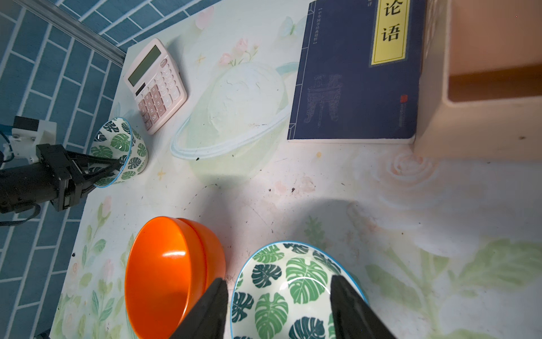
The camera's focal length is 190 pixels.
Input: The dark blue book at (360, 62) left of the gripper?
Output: nope
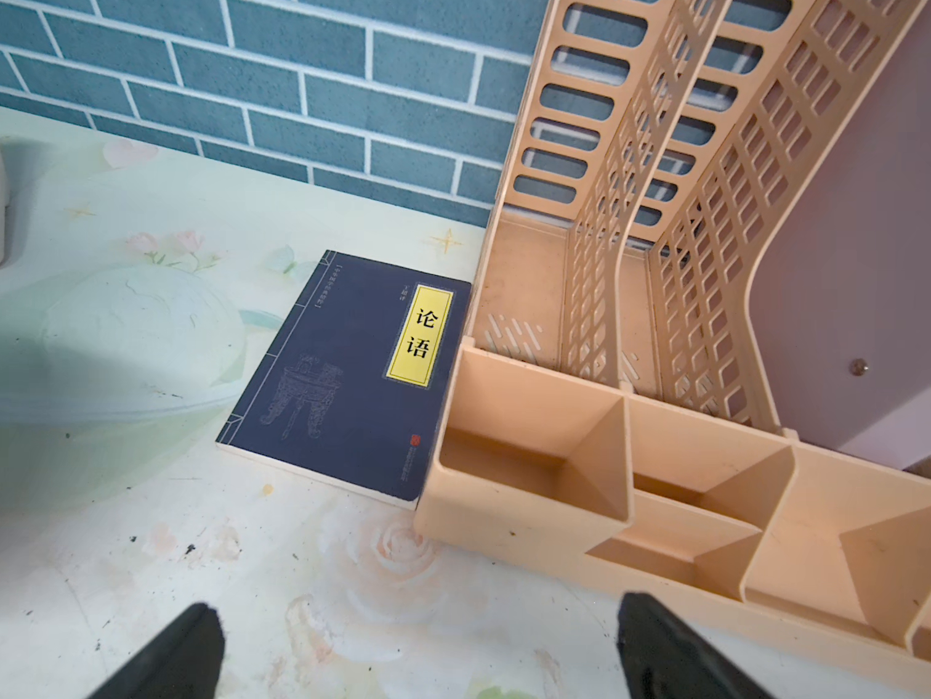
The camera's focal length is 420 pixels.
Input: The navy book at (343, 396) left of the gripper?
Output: yep
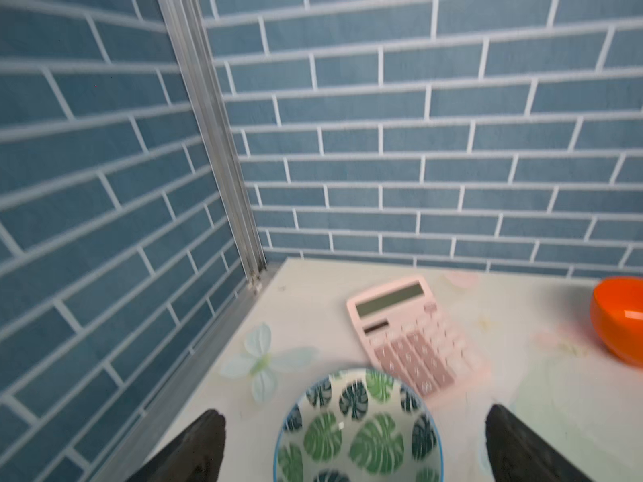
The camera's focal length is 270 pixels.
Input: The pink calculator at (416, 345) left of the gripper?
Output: nope
